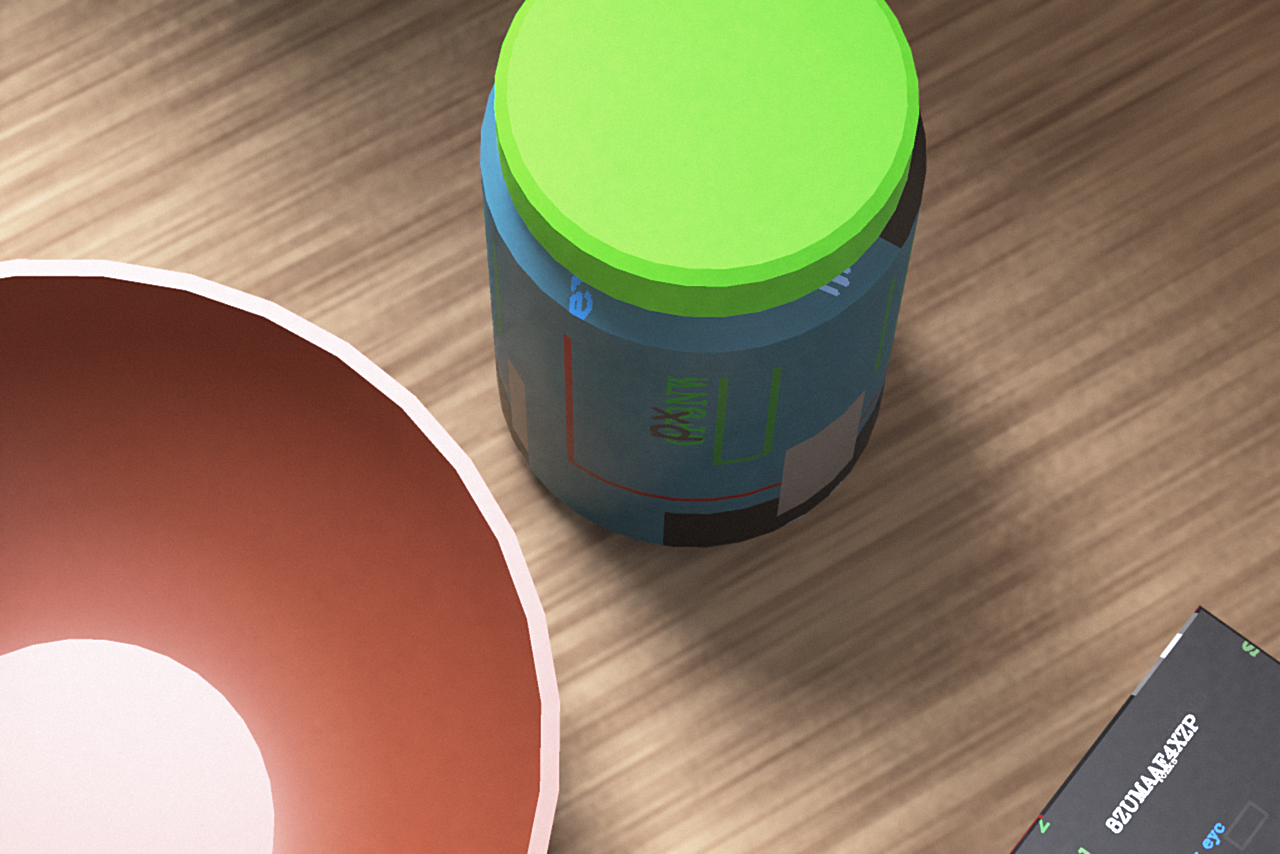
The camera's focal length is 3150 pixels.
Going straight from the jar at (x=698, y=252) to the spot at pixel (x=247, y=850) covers 14.7 centimeters.
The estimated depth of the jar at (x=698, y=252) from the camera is 48.0 centimeters.
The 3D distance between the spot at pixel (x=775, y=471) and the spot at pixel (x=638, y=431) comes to 3.2 centimeters.
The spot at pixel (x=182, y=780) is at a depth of 55.8 centimeters.
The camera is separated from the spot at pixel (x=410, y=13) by 62.5 centimeters.
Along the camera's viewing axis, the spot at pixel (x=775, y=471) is 54.8 centimeters out.
